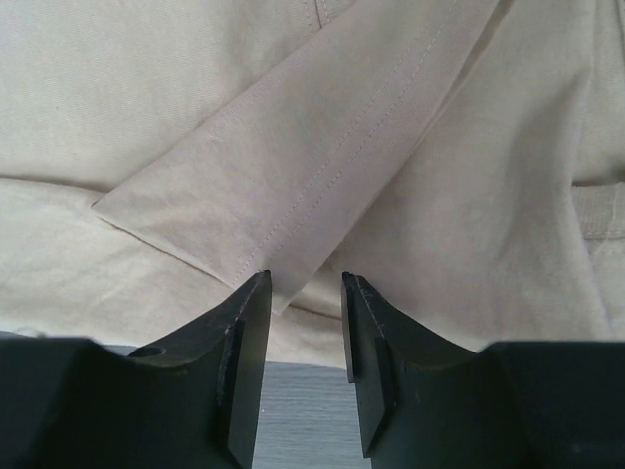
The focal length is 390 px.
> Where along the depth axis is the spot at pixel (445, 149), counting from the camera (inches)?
5.2 inches
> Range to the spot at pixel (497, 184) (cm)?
13.2 centimeters
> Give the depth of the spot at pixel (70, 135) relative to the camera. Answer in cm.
17.8 centimeters
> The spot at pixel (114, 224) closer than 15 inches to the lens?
yep
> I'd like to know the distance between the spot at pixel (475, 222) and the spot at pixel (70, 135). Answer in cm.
17.9 centimeters
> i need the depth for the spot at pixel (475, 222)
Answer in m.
0.138 meters
